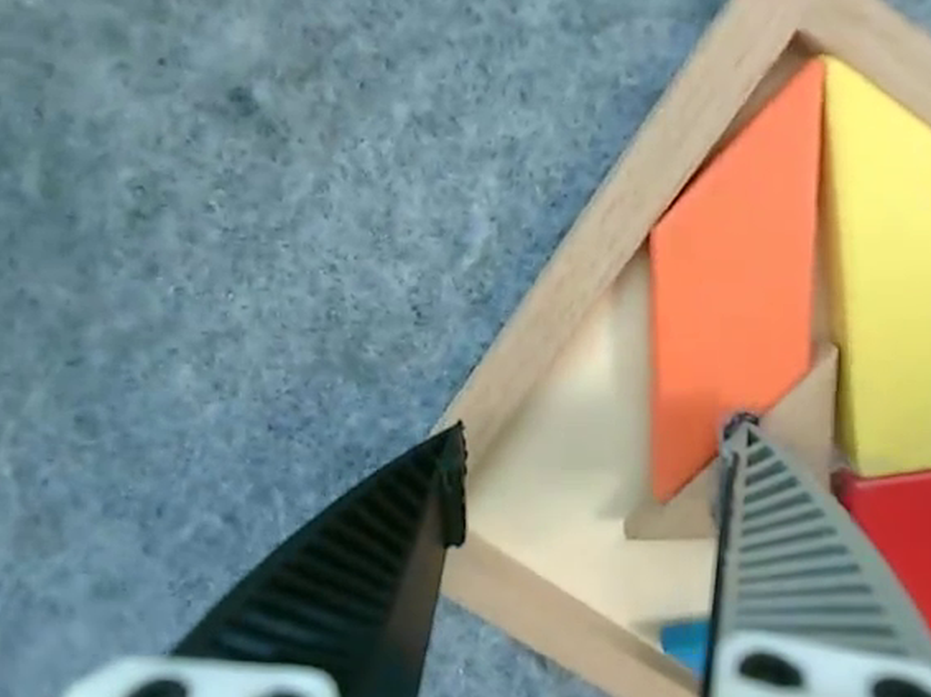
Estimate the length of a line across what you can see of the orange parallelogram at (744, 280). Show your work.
Real span ≈ 2.5 cm
Edge pixels: (651, 276), (812, 284)
Span in pixels = √((812 - 651)² + (284 - 276)²) = 161 px
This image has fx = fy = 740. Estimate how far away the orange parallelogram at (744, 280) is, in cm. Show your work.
Depth = focal length · real span / span in pixels = 740 · 2.5 / 161 = 11.5 cm
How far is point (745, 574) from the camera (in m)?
0.085
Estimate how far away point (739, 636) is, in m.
0.077
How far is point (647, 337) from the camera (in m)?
0.130
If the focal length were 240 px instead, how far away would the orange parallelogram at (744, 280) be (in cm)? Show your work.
Depth = focal length · real span / span in pixels = 240 · 2.5 / 161 = 3.7 cm
